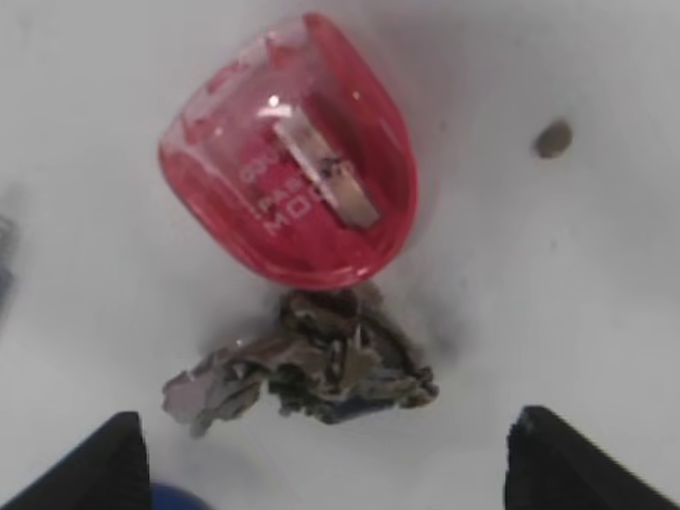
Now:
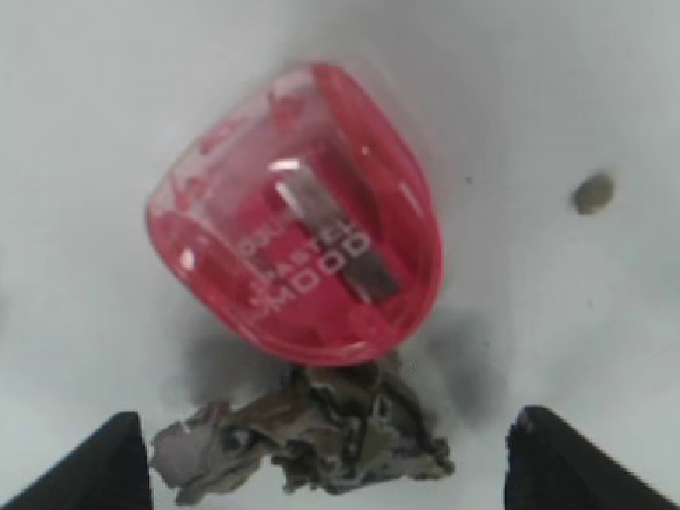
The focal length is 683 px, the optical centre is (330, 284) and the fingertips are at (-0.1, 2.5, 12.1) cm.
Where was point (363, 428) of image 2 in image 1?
[344, 348]
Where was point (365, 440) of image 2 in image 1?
[346, 360]
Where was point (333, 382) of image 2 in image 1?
[316, 312]
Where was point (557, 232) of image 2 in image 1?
[522, 176]
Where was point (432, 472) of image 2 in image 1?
[416, 394]
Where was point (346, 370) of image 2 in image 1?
[331, 304]
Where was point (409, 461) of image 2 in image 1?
[394, 383]
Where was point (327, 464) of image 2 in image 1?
[313, 381]
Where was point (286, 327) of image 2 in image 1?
[281, 252]
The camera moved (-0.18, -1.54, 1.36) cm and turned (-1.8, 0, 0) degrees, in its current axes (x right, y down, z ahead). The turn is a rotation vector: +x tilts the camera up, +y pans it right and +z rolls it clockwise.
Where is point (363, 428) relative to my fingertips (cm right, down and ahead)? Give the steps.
In image 1: (344, 348)
Lens distortion: small
Without the rotation = (344, 348) rotated by (1.8, 0, 0) degrees = (344, 326)
Disparity in y = 326 - 428 = -102 px
Pixels from centre = 326 - 284 = 42 px
Depth = (focal length × move down - pixels from centre × move ahead) / disparity = (683 × (-1.54) - 42 × 1.36) / (-102) = (-1051.82 - 57.12) / (-102) = -1108.94 / (-102) = 10.9 cm
Right of the camera = (x - centre x) × depth / focal length = (363 - 330) × 10.9 / 683 = 0.5 cm
Down from the camera = (y - centre y) × depth / focal length = (428 - 284) × 10.9 / 683 = 2.3 cm
Offset = (right, down, depth) - fingertips = (0.5, 2.3, 10.9) - (-0.1, 2.5, 12.1) = (0.6, -0.2, -1.2) cm
Would closing now pinch that exact spot? yes
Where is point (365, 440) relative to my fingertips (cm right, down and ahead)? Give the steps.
In image 1: (346, 360)
Lens distortion: small
Without the rotation = (346, 360) rotated by (1.8, 0, 0) degrees = (346, 338)
Disparity in y = 338 - 440 = -102 px
Pixels from centre = 338 - 284 = 54 px
Depth = (focal length × move down - pixels from centre × move ahead) / disparity = (683 × (-1.54) - 54 × 1.36) / (-102) = (-1051.82 - 73.44) / (-102) = -1125.26 / (-102) = 11.0 cm
Right of the camera = (x - centre x) × depth / focal length = (365 - 330) × 11.0 / 683 = 0.6 cm
Down from the camera = (y - centre y) × depth / focal length = (440 - 284) × 11.0 / 683 = 2.5 cm
Offset = (right, down, depth) - fingertips = (0.6, 2.5, 11.0) - (-0.1, 2.5, 12.1) = (0.7, 0.0, -1.1) cm
Would closing now pinch that exact spot? yes
